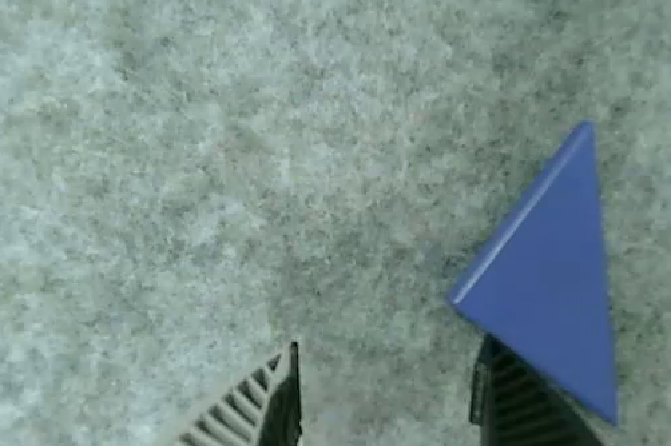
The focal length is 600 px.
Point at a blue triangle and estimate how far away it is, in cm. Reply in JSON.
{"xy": [533, 289], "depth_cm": 13.1}
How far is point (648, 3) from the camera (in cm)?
13.5
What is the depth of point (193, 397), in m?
0.13
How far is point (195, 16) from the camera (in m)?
0.13
